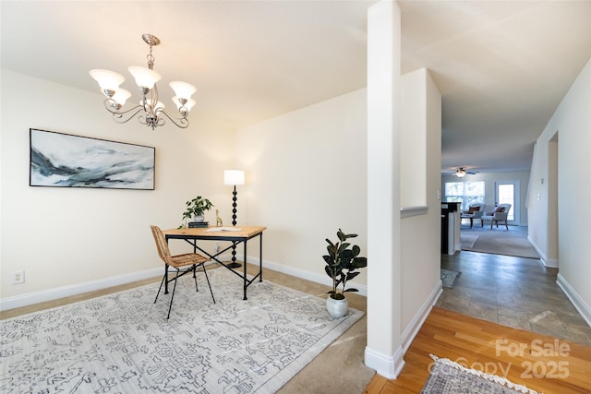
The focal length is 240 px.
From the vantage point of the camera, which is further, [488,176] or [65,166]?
[488,176]

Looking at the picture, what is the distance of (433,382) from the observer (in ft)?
4.66

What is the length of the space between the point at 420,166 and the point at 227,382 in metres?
2.27

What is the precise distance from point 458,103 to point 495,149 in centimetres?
397

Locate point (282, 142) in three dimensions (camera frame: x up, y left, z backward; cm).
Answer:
(81, 20, -355)

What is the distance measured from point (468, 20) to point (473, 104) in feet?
6.08

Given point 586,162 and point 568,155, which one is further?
point 568,155

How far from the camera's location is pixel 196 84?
8.51 ft

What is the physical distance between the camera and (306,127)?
128 inches

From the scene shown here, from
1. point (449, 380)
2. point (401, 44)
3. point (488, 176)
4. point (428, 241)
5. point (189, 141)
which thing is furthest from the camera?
point (488, 176)

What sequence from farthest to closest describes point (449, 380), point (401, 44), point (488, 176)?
point (488, 176)
point (401, 44)
point (449, 380)

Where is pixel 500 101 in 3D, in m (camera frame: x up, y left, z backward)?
(1.20, -2.56, -2.97)

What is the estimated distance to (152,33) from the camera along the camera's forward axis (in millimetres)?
1786

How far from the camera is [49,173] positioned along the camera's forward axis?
2.54 meters

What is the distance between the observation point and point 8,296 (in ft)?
7.70

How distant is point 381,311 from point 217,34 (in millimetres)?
2272

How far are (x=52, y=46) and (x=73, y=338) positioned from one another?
7.74ft

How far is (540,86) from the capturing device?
8.47ft

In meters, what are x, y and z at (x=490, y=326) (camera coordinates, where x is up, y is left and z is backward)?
(-1.13, -1.70, -2.07)

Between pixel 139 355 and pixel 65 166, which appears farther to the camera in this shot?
pixel 65 166

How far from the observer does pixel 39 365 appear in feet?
5.05

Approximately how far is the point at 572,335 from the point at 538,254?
11.7 ft

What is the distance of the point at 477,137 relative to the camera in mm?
4742
